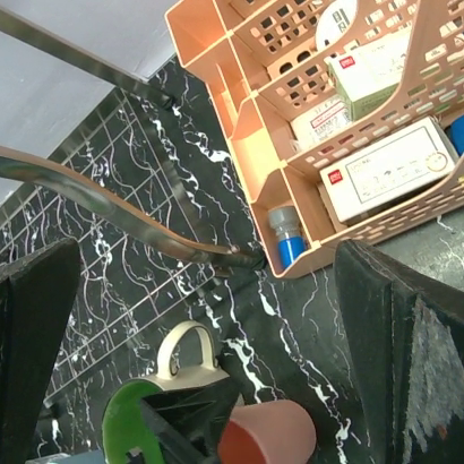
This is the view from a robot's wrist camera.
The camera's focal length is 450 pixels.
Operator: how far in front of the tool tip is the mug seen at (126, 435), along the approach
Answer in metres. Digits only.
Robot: 0.016
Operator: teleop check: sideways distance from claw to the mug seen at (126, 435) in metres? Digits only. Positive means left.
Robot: 0.096
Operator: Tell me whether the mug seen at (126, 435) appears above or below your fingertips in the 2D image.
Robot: below
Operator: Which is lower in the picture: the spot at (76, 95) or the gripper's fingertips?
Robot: the gripper's fingertips
